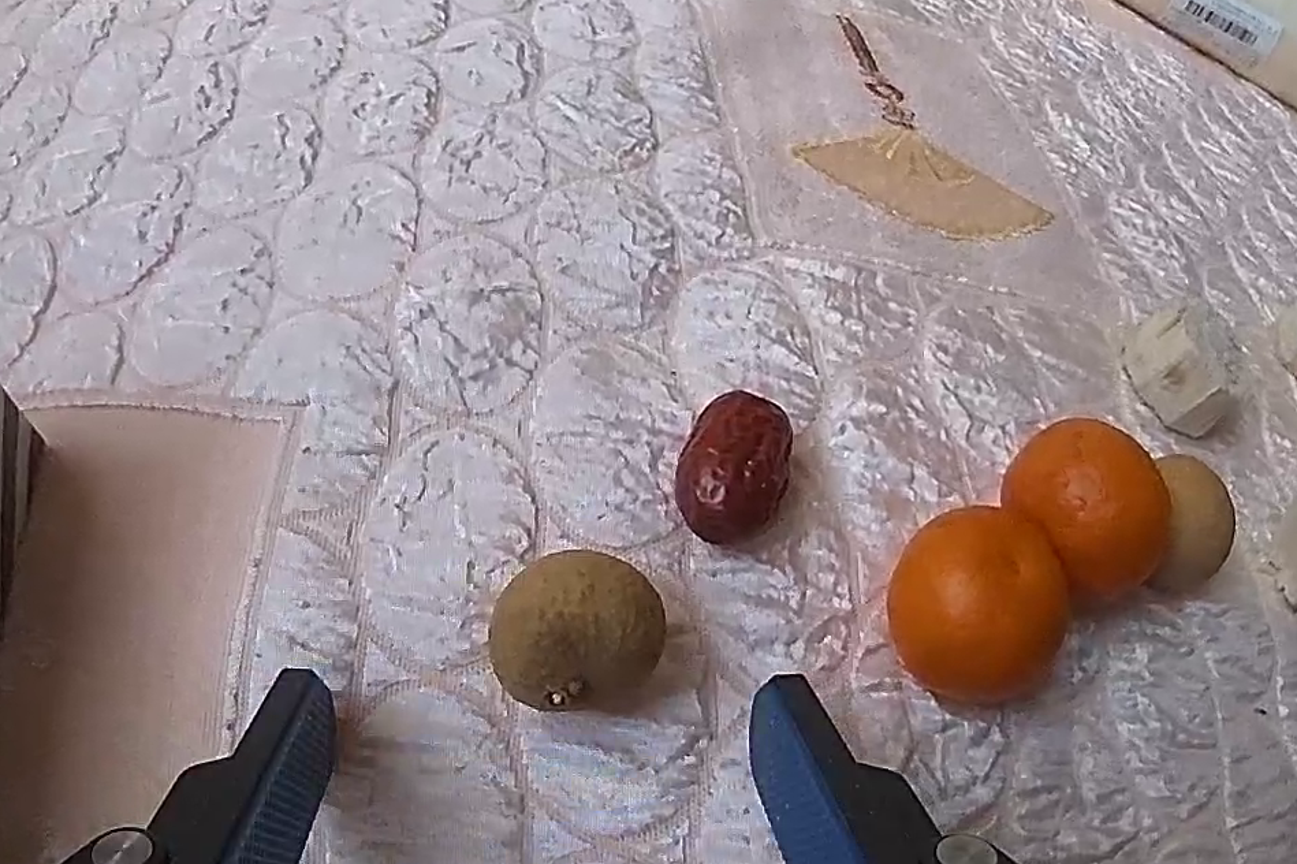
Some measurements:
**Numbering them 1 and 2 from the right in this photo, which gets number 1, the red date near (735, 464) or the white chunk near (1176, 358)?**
the white chunk

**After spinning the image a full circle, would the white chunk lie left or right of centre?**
right

